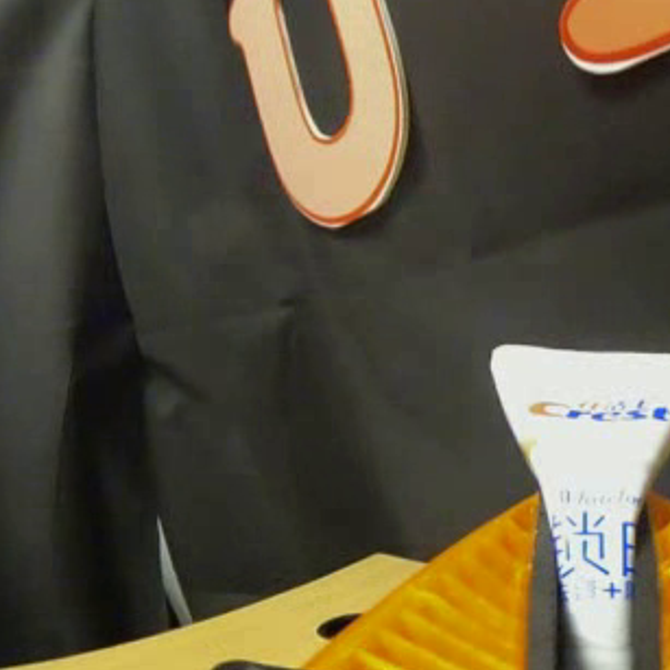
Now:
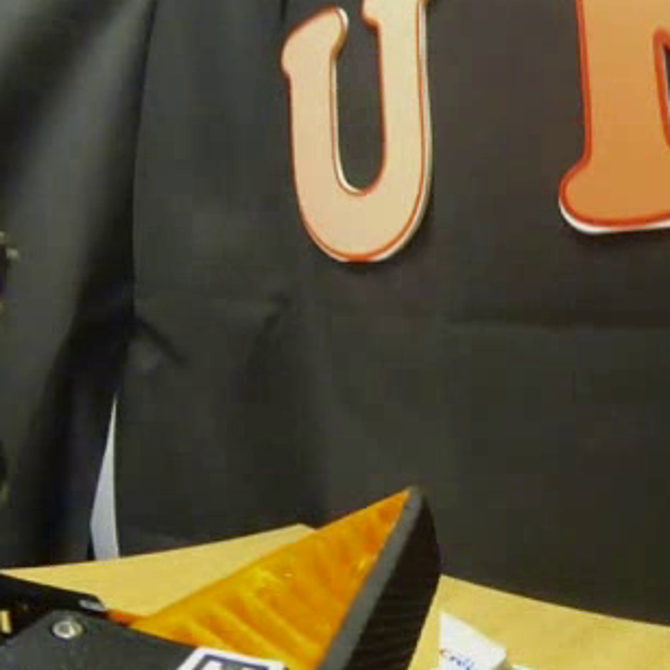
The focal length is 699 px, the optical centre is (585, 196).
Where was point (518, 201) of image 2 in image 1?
[512, 77]
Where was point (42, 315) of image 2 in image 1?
[39, 376]
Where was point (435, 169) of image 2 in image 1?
[407, 72]
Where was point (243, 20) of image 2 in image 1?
[185, 10]
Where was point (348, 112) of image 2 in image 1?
[304, 52]
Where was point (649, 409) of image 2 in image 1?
out of view
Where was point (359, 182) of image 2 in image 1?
[331, 125]
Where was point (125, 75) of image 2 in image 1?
[76, 97]
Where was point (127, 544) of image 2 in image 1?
[199, 609]
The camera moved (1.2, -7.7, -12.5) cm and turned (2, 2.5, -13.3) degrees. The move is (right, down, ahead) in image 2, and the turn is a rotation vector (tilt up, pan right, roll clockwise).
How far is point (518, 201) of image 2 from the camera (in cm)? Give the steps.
In image 1: (512, 77)
Lens distortion: too large to triangulate
Depth ~ 50.2 cm
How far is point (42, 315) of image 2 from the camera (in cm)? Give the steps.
In image 1: (39, 376)
Lens distortion: too large to triangulate
Depth ~ 67.2 cm
